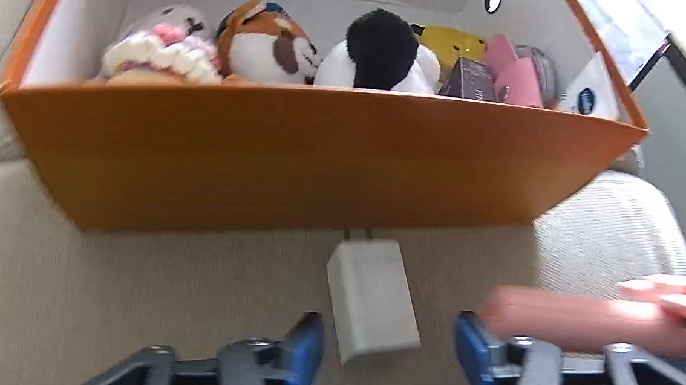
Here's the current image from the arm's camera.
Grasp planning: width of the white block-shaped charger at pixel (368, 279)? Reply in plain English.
0.037 meters
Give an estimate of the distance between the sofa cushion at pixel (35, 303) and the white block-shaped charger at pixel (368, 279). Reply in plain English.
I get 0.174 meters.
